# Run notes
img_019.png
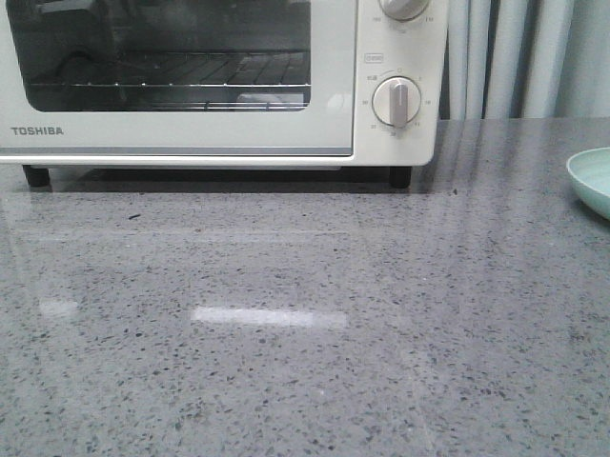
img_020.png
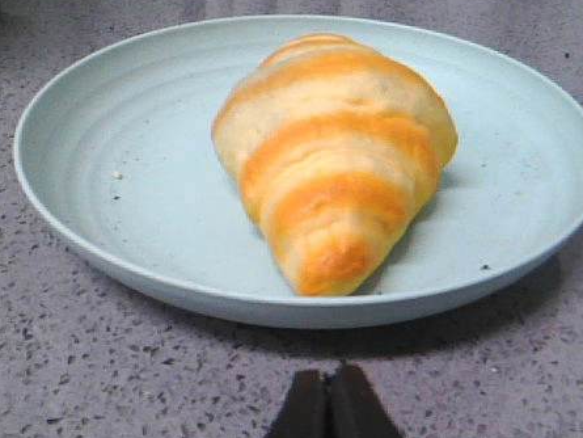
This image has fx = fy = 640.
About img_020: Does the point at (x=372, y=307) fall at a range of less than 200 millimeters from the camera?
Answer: yes
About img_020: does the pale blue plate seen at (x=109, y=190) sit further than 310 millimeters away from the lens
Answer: no
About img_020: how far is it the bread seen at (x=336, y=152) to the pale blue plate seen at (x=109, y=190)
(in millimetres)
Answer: 92 millimeters
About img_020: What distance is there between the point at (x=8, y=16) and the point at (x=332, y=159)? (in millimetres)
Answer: 280 millimeters
